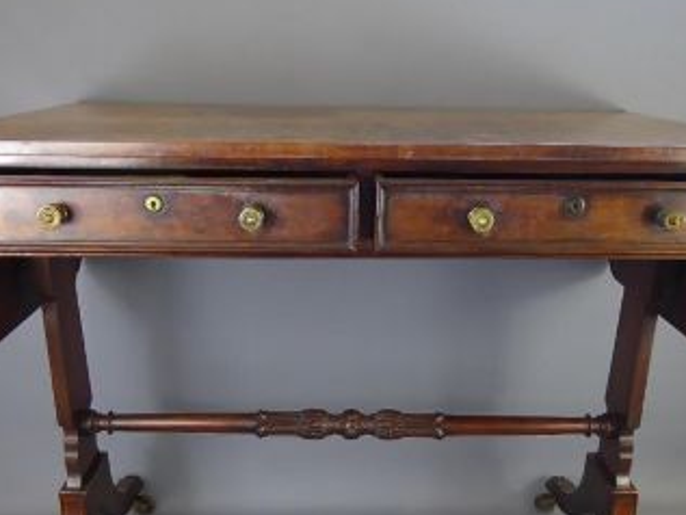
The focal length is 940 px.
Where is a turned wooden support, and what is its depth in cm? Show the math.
Position in the image: (340, 423)
Endpoints: (81, 423), (617, 427)
Size in the image = √((617 − 81)² + (427 − 423)²) = 536 px
Real size ≈ 77.7 cm
Distance = focal length × real size ÷ size in the image = 940 × 77.7 ÷ 536 = 136.3 cm
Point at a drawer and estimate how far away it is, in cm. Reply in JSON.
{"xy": [148, 215], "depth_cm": 97.6}
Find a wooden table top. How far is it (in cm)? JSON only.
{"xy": [340, 137], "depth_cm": 99.3}
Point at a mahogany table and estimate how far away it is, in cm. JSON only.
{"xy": [349, 208], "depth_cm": 98.4}
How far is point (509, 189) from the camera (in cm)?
97.6
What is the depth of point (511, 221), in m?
0.99
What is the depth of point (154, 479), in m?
1.60
